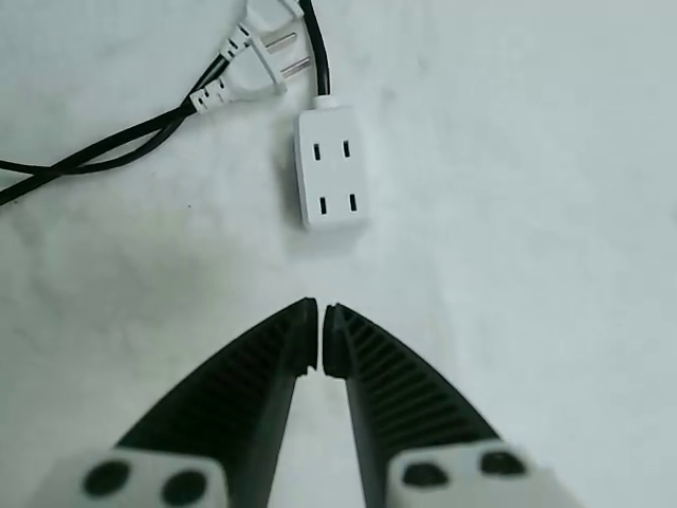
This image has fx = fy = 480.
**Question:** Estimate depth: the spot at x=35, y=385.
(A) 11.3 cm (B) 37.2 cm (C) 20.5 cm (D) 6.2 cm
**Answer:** (C)

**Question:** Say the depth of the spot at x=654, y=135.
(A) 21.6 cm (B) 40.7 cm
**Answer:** (A)

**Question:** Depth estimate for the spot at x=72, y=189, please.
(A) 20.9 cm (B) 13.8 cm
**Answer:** (A)

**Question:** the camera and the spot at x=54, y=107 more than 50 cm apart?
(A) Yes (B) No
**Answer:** (B)

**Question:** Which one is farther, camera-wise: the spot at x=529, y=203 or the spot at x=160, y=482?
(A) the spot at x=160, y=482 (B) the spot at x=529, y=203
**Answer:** (B)

